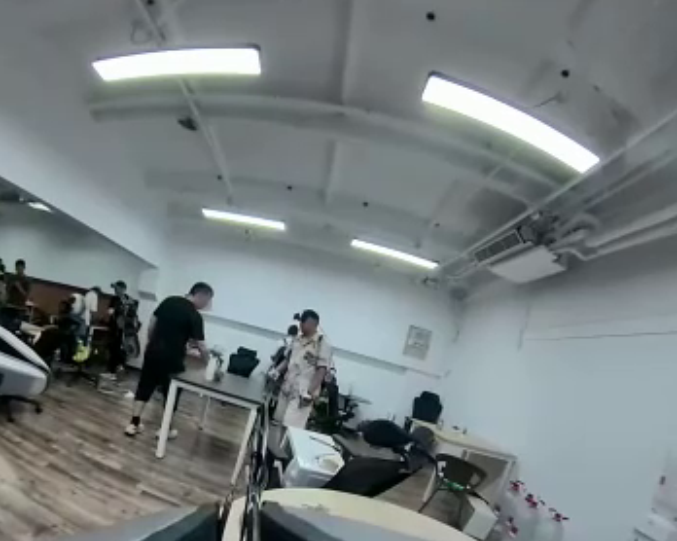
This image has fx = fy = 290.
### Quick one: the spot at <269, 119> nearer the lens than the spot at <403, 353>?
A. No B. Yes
B

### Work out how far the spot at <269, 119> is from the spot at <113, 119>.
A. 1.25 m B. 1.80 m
B

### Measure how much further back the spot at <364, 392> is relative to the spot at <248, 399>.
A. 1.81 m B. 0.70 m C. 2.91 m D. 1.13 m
C

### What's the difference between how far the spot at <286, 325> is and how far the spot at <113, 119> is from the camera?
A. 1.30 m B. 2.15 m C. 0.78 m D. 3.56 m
B

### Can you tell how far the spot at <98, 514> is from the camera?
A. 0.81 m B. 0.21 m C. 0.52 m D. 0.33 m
A

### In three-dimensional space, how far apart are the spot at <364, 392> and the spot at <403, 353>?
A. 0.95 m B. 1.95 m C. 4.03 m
A

